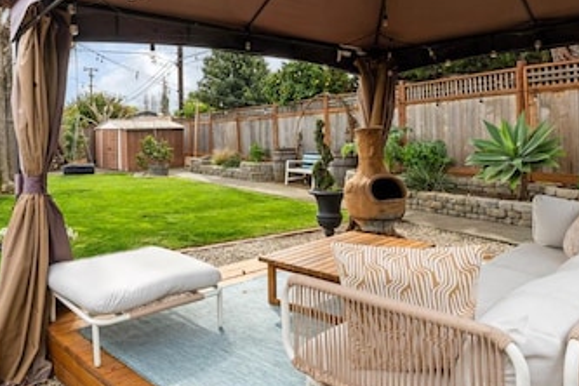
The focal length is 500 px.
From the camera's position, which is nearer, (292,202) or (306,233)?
(306,233)

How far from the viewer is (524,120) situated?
292 inches

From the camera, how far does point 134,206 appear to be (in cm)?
868

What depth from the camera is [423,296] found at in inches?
71.9

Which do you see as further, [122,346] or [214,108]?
[214,108]

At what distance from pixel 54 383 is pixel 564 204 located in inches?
145

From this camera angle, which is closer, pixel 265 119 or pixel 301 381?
pixel 301 381

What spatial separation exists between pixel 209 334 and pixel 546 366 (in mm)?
2162

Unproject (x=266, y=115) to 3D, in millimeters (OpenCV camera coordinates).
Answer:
(-676, -2172, 13533)

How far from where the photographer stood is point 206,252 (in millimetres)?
5582

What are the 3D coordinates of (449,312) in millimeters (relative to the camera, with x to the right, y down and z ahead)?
(538, 399, 1840)

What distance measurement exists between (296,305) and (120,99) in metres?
20.8

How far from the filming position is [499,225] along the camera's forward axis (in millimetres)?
7289

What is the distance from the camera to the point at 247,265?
4.60 m

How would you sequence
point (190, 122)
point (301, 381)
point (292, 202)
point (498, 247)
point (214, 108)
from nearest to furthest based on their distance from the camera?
point (301, 381), point (498, 247), point (292, 202), point (190, 122), point (214, 108)

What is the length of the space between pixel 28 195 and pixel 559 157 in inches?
277

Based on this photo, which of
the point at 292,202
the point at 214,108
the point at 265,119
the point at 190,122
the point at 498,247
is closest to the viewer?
the point at 498,247

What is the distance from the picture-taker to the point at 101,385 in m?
2.57

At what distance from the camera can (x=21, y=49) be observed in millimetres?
2926

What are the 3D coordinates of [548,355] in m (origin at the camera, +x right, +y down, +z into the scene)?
(0.68, 0.42, 1.46)

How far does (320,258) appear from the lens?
344 cm

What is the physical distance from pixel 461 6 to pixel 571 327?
393 centimetres

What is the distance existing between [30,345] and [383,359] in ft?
7.27
